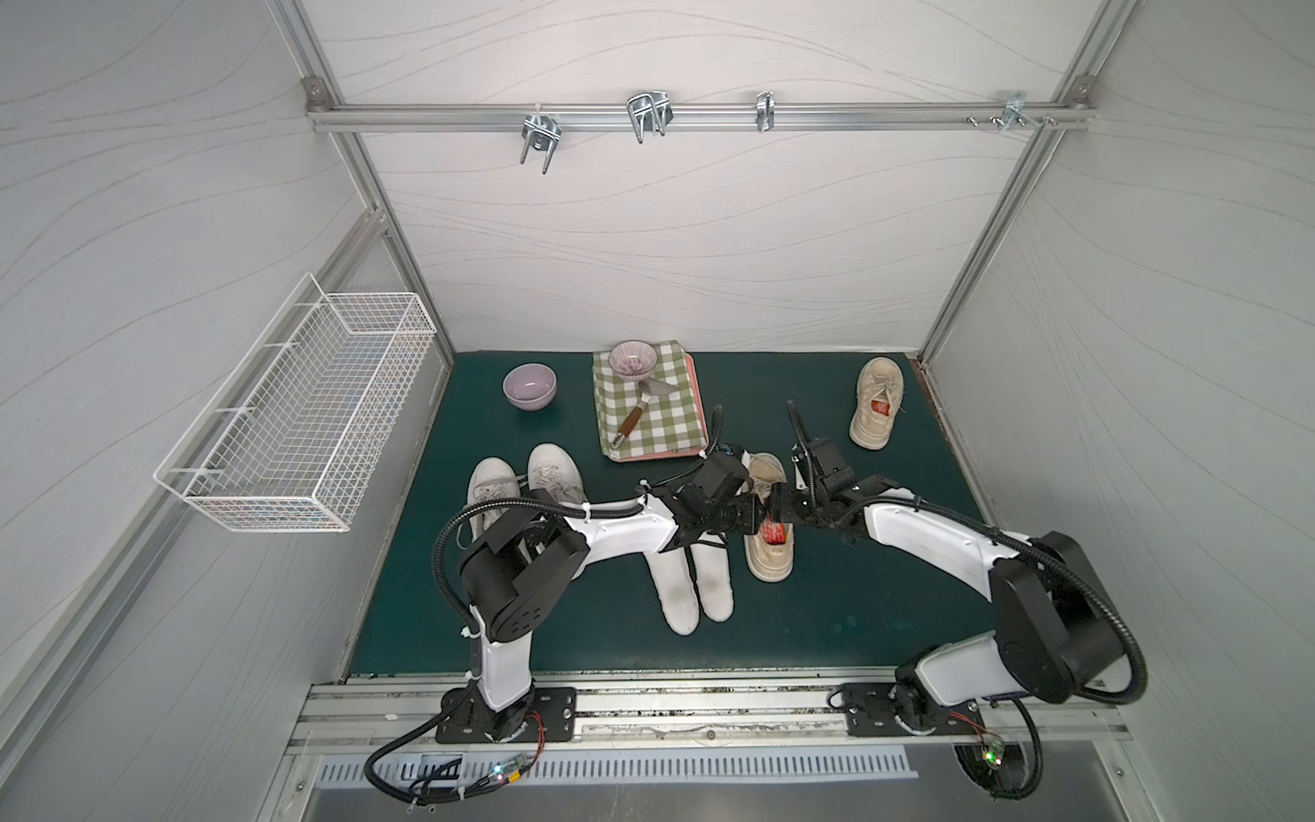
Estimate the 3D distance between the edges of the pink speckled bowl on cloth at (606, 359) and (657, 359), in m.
0.12
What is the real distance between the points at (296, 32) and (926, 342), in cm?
133.3
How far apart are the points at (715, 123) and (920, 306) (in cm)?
65.7
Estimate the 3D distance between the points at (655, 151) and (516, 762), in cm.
98.9
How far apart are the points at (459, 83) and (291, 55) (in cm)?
23.3
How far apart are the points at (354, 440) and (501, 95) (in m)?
0.59
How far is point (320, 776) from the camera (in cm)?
70.6
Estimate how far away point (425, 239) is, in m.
1.01
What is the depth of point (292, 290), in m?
0.71
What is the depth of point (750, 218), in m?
0.99
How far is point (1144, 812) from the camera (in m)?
0.68
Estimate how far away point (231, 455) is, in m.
0.61
